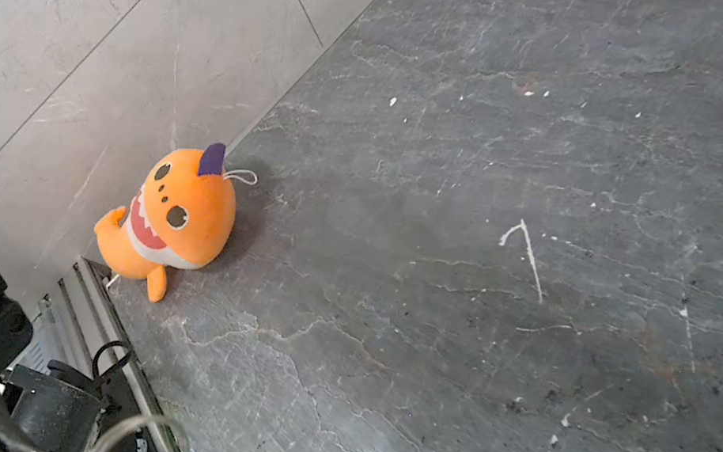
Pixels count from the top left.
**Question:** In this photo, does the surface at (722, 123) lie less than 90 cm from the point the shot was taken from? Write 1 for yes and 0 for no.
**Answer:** 1

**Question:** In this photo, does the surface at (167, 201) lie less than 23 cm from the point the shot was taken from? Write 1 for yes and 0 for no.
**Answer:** 0

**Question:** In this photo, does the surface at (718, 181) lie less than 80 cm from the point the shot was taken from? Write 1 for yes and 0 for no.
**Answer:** 1

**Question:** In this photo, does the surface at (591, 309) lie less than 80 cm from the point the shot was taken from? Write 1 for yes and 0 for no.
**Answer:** 1

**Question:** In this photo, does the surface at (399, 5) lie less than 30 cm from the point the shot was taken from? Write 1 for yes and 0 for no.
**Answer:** 0

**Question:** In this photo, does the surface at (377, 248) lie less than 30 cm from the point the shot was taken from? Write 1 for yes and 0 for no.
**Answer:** 0

